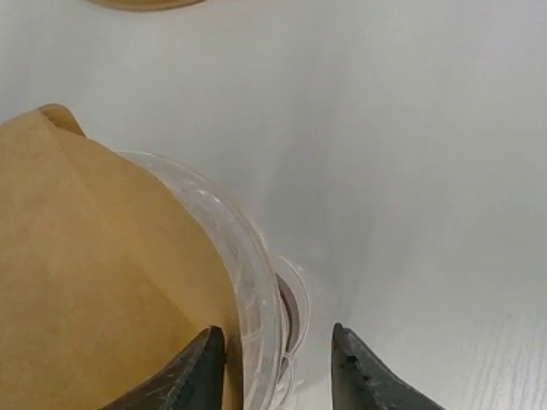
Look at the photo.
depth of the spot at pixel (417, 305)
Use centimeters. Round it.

I'd estimate 34 centimeters.

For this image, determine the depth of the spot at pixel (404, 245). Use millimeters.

Roughly 348 millimeters.

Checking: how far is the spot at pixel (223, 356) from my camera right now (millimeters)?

Looks like 134 millimeters.

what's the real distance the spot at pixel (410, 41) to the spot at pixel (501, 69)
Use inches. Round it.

About 2 inches, straight-line.

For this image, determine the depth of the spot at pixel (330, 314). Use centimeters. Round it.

Roughly 35 centimeters from the viewpoint.

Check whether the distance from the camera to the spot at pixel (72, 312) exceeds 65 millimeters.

yes

